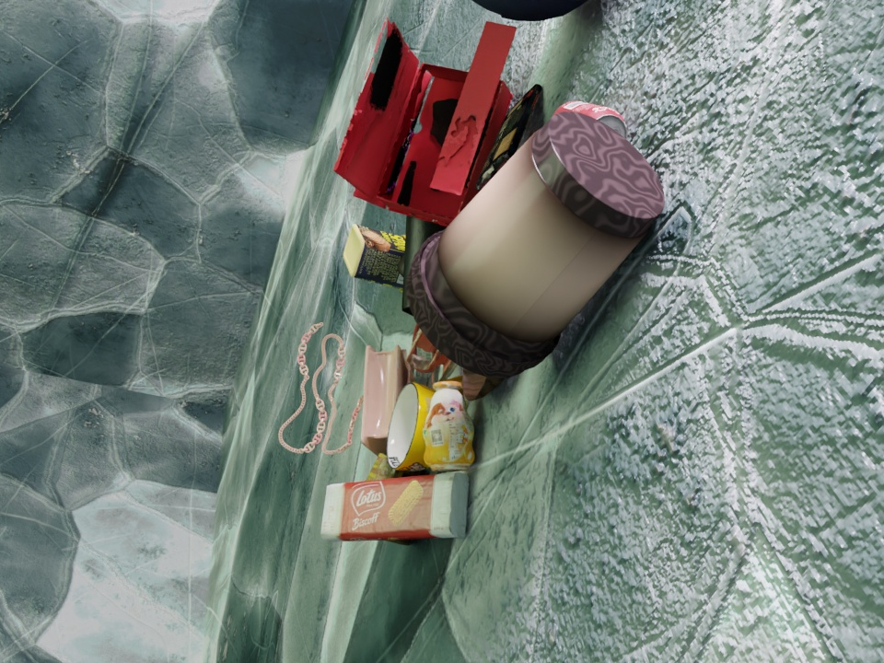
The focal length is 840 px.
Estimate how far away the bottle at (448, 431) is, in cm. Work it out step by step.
Edge pixels: (446, 380), (450, 470)
Actual size ~ 11.0 cm
Size in the image = sqrt((450 - 446)**2 + (470 - 380)**2) = 90 px
Distance from the camera = focal length * actual size / size in the image = 840 * 11.0 / 90 = 102.7 cm
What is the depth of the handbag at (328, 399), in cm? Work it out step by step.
Edge pixels: (323, 323), (284, 449)
Actual size ~ 19.7 cm
Size in the image = sqrt((323 - 284)**2 + (449 - 323)**2) = 132 px
Distance from the camera = focal length * actual size / size in the image = 840 * 19.7 / 132 = 125.4 cm
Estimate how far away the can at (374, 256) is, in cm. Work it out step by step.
Edge pixels: (343, 249), (404, 264)
Actual size ~ 10.9 cm
Size in the image = sqrt((404 - 343)**2 + (264 - 249)**2) = 63 px
Distance from the camera = focal length * actual size / size in the image = 840 * 10.9 / 63 = 145.3 cm
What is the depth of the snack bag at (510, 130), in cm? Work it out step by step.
Edge pixels: (542, 86), (478, 190)
Actual size ~ 15.5 cm
Size in the image = sqrt((542 - 478)**2 + (190 - 86)**2) = 122 px
Distance from the camera = focal length * actual size / size in the image = 840 * 15.5 / 122 = 106.7 cm
